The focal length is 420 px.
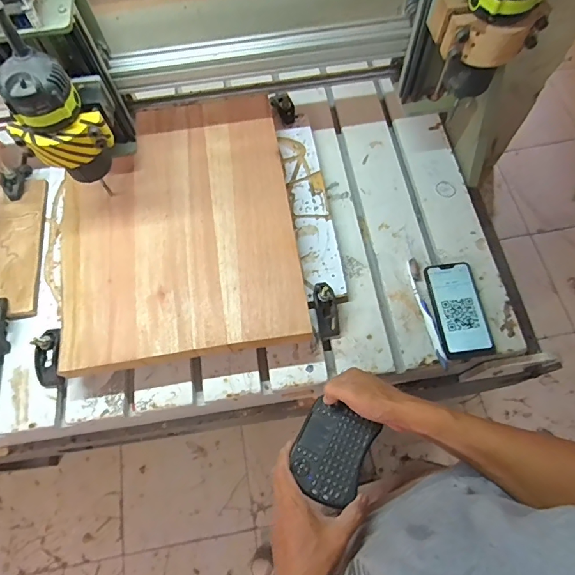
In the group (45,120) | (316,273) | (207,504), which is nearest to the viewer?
(45,120)

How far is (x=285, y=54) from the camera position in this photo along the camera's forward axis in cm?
61.8

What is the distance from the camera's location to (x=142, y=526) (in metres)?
1.270

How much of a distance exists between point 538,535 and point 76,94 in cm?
63.6

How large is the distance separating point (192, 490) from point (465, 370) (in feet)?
3.181

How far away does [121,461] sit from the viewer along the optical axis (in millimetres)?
1319

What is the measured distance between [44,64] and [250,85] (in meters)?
0.298

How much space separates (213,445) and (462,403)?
2.694 ft

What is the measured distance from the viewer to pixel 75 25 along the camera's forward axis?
0.496 metres

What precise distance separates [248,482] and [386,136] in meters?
1.077

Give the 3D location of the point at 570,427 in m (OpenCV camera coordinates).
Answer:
(0.894, 0.441, 1.312)

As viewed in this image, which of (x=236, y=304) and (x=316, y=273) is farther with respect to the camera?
(x=316, y=273)

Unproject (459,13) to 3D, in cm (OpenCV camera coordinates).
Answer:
(20.1, -32.0, 48.5)

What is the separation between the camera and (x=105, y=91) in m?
0.561

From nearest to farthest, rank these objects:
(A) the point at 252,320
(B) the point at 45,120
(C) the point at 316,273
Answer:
(B) the point at 45,120
(A) the point at 252,320
(C) the point at 316,273

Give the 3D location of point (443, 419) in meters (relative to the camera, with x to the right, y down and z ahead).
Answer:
(0.185, 0.157, 0.493)

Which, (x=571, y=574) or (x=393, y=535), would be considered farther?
(x=393, y=535)

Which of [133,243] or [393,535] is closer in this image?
[393,535]

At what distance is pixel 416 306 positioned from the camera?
669 mm

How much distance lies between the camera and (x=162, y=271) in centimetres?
64.1

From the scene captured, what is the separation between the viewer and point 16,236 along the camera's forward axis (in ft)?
2.357

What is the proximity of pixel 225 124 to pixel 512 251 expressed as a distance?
48.26 inches

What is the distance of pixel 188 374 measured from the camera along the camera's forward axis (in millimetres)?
643
